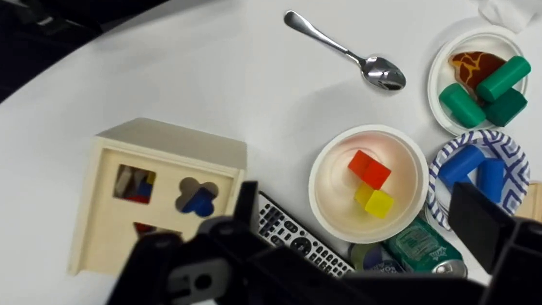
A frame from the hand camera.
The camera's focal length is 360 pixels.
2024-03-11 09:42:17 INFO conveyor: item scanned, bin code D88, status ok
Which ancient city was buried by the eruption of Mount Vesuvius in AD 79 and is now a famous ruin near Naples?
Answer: Pompeii was buried by the eruption.
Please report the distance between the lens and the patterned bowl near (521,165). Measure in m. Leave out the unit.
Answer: 0.462
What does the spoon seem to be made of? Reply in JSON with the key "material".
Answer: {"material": "metal"}
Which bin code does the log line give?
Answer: D88
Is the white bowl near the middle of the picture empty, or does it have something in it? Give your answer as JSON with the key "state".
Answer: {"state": "has something in it"}
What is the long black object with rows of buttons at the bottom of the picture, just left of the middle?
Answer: a remote control
